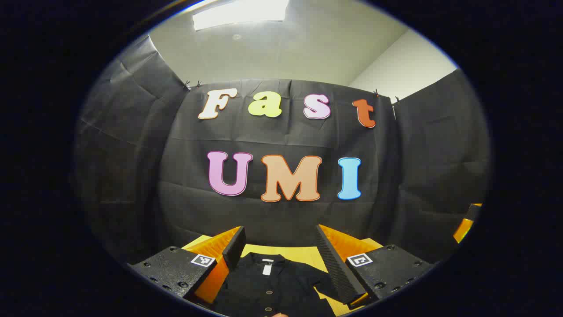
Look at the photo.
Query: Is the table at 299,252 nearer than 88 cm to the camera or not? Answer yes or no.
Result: Yes
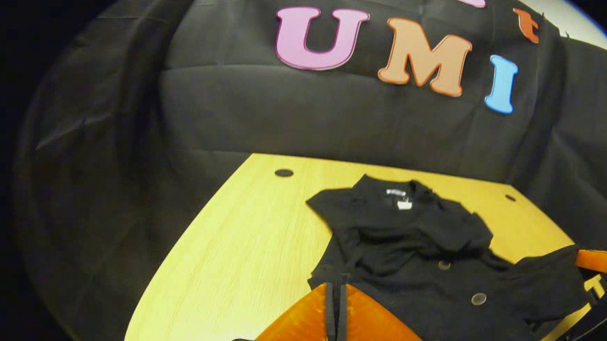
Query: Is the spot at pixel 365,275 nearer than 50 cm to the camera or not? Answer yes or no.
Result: Yes
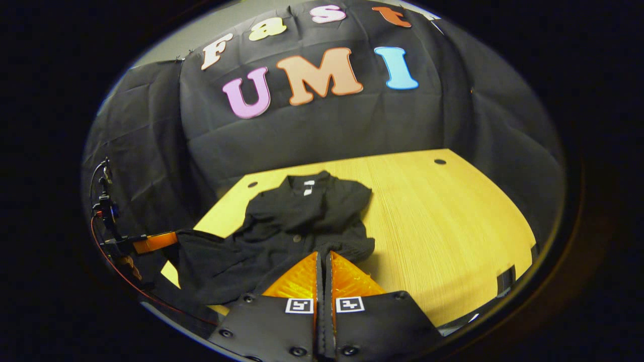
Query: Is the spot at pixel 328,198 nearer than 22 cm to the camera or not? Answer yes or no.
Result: No
